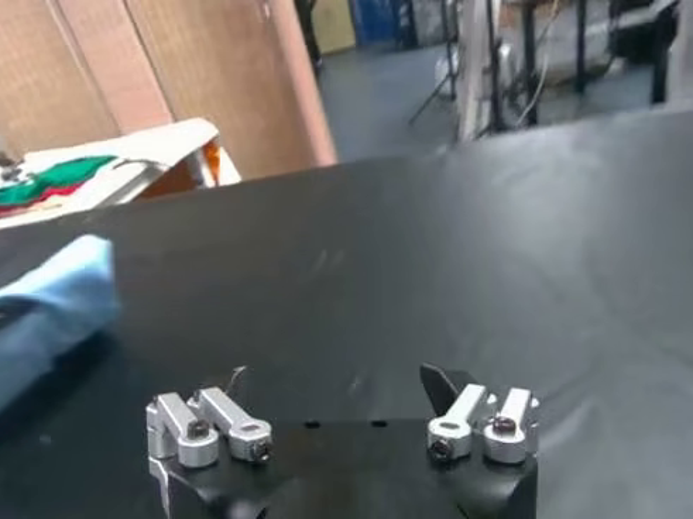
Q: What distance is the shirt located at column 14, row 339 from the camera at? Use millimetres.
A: Estimated at 287 mm.
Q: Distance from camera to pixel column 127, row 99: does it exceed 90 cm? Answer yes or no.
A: yes
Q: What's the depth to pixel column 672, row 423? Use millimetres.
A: Approximately 229 mm.
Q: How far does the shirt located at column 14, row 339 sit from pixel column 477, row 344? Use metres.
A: Estimated: 0.301 m.
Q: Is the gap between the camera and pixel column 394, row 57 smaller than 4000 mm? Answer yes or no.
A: no
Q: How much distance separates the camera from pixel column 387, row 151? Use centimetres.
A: 309.7 cm from the camera.
